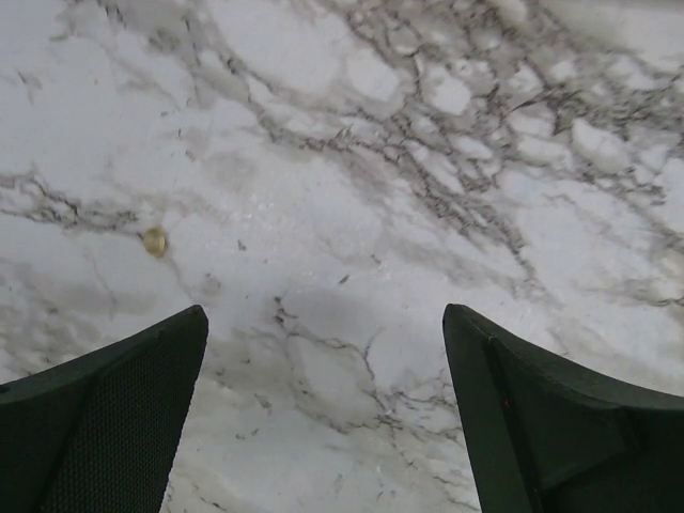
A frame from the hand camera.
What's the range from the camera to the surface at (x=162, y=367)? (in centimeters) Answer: 11 centimeters.
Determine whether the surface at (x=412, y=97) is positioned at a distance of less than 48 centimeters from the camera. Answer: Yes.
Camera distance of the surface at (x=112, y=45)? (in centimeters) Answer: 22 centimeters.
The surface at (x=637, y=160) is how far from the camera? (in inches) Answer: 9 inches.
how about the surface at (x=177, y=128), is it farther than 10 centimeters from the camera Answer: Yes.
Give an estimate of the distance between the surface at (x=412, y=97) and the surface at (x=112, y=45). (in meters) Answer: 0.16 meters.
